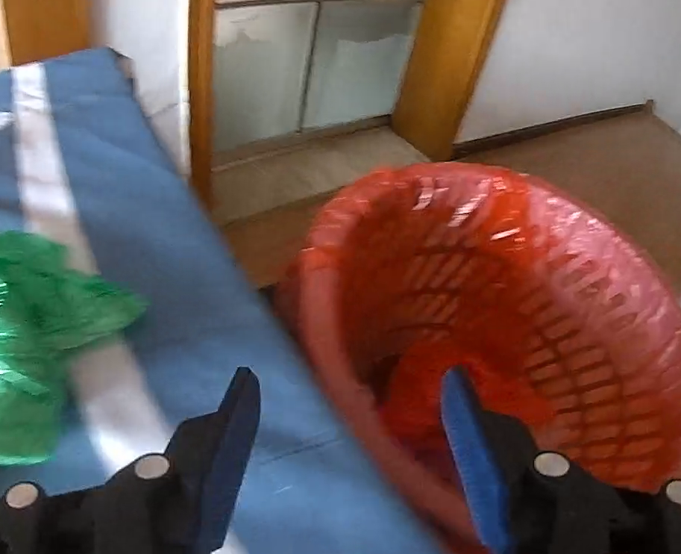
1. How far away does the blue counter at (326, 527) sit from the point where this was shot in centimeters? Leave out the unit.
14.8
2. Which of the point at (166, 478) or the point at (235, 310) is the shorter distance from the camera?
point at (166, 478)
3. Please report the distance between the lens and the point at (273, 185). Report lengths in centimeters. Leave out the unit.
148.0
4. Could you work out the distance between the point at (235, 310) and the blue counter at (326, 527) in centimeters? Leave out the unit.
10.4
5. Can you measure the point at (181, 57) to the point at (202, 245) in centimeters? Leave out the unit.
78.6
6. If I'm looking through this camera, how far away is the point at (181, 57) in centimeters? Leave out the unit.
83.1
